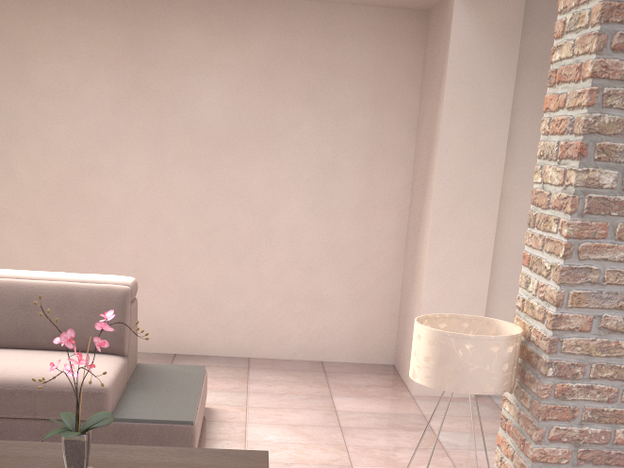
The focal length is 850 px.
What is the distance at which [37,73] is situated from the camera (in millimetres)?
5590

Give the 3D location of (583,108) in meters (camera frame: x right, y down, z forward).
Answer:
(0.85, -0.38, 2.81)

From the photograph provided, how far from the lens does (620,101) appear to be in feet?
9.10

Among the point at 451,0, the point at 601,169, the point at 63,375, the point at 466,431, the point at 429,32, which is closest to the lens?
the point at 601,169

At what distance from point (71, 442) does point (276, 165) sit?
131 inches

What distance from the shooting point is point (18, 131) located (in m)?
5.62

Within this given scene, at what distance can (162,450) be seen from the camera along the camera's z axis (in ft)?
9.63

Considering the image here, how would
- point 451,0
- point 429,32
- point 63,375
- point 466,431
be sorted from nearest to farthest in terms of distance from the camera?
point 63,375 → point 466,431 → point 451,0 → point 429,32

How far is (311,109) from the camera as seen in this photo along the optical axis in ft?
18.7

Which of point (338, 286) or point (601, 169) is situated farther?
point (338, 286)

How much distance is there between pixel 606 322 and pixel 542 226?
0.41 metres

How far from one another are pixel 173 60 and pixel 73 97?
0.66m

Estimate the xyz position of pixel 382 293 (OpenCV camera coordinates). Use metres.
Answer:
(0.48, 0.40, 5.85)

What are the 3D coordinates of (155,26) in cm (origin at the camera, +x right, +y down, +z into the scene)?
(-95, -121, 561)

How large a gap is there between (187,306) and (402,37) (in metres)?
2.17

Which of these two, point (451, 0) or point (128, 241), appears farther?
point (128, 241)

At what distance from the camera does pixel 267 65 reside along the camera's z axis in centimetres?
567

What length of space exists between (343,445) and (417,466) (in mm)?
414

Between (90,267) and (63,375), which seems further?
(90,267)

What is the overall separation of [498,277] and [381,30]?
67.0 inches

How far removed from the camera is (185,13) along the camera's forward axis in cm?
561

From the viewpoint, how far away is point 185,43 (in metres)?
5.63

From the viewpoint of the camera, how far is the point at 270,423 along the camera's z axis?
174 inches
